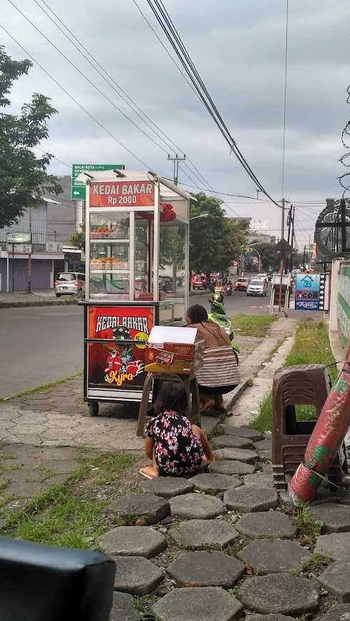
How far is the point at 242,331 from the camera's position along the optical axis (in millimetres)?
17514

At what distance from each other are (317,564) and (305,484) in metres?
0.71

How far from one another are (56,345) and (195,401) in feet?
26.8

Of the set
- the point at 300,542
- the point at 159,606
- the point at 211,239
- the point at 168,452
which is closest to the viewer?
the point at 159,606

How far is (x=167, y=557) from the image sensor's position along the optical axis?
3.33m

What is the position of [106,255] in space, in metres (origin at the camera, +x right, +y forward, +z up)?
(-0.74, 6.60, 0.59)

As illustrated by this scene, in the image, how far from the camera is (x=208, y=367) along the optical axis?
257 inches

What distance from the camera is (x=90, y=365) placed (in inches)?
257

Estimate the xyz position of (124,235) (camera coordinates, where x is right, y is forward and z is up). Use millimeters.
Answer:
(-534, 6540, 801)

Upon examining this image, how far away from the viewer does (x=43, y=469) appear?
483cm

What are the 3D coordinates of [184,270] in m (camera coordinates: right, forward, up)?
(0.12, 7.75, 0.51)

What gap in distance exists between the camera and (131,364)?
6418mm

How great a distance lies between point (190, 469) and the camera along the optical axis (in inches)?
181

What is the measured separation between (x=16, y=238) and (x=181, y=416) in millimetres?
36303

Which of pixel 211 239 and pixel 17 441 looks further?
pixel 211 239

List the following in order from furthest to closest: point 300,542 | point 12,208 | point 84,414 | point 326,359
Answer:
point 12,208
point 326,359
point 84,414
point 300,542

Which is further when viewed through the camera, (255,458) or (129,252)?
(129,252)

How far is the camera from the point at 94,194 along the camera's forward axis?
6430 millimetres

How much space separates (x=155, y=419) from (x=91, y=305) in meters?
2.05

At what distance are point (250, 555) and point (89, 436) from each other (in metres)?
2.81

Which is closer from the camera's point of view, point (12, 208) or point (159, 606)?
point (159, 606)

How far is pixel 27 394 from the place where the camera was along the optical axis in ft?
25.4

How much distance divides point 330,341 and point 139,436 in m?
8.58
